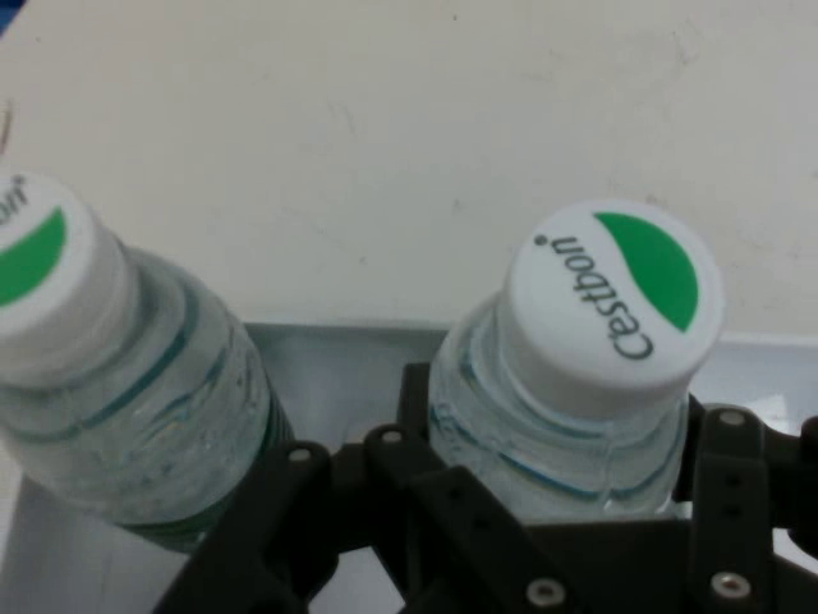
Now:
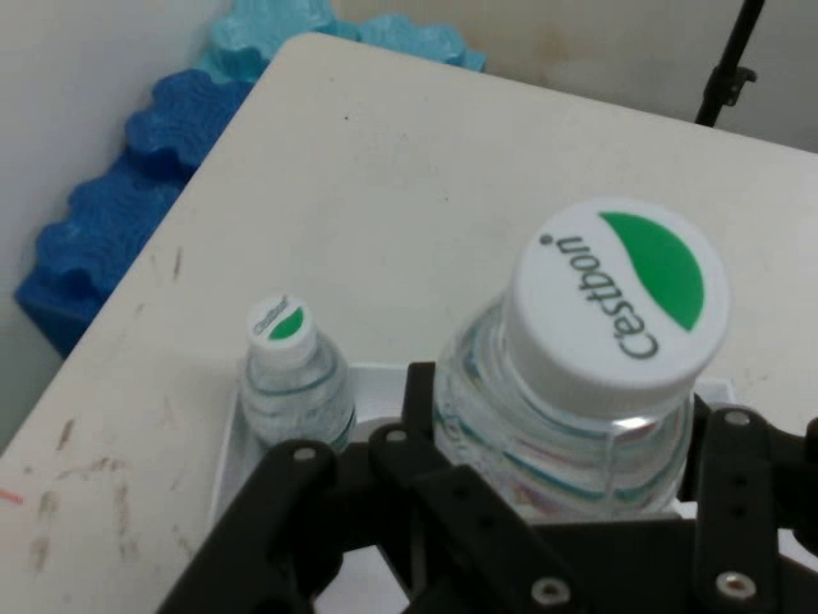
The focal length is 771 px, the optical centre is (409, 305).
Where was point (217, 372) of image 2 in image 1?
hidden
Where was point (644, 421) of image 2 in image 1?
moved
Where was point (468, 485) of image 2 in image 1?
on the gripper
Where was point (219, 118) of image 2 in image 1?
out of view
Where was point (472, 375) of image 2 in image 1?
moved
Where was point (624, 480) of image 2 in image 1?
moved
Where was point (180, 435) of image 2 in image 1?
out of view
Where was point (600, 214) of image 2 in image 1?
moved
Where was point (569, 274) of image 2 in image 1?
moved
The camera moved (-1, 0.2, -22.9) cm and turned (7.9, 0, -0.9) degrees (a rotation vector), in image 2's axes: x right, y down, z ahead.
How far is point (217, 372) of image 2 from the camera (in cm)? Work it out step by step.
Match in image 1: hidden, so can't triangulate
Depth by eye ≈ 55.3 cm
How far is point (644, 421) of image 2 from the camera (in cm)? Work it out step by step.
Match in image 1: it moved, so can't triangulate
Depth by eye ≈ 13.7 cm
